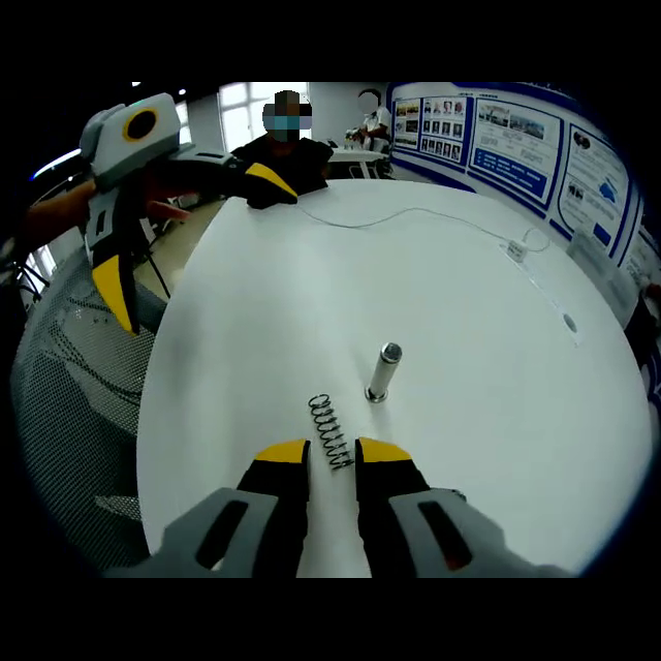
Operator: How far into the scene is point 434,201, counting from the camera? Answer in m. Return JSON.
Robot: {"result_m": 0.461}
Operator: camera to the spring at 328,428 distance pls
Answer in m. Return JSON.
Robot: {"result_m": 0.140}
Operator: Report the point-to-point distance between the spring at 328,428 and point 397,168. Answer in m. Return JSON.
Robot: {"result_m": 4.671}
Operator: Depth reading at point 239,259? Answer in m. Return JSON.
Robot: {"result_m": 0.280}
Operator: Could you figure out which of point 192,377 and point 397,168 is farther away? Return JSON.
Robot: {"result": "point 397,168"}
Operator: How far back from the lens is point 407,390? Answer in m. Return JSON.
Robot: {"result_m": 0.158}
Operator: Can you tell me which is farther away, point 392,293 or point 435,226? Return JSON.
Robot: {"result": "point 435,226"}
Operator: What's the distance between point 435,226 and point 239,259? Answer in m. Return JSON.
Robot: {"result_m": 0.351}
